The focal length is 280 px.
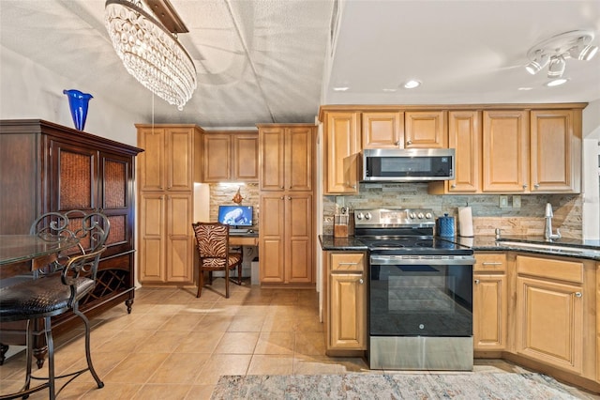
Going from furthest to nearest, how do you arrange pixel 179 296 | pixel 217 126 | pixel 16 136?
pixel 217 126 → pixel 179 296 → pixel 16 136

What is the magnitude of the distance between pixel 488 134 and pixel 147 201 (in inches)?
167

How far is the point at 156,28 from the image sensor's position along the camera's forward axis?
1.56 meters

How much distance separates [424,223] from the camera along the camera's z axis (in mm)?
2777

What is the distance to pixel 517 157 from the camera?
2.59 m

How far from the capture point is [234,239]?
4.09 meters

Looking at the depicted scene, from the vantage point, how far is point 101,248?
1.80 meters

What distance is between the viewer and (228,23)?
6.46ft

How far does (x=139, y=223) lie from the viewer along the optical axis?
4.03 m

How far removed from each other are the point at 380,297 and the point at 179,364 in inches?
65.3

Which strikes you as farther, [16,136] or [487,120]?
[487,120]

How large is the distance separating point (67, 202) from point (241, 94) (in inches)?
79.2

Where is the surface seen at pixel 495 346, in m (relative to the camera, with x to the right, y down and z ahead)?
(1.53, 1.14, 2.19)

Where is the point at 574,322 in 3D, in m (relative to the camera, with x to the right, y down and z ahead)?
(1.87, 0.84, 1.92)

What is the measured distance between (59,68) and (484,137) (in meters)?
4.07

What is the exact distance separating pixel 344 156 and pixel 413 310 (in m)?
1.42

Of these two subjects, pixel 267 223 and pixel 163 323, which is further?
pixel 267 223

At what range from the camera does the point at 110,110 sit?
3514mm

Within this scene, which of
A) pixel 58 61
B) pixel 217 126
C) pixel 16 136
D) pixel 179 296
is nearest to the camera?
pixel 16 136

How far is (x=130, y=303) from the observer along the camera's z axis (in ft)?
10.5

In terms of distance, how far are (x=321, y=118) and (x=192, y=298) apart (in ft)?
9.13

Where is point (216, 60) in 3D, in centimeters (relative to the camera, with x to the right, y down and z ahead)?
(-74, -123, 249)

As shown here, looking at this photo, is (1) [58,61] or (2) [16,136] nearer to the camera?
(2) [16,136]
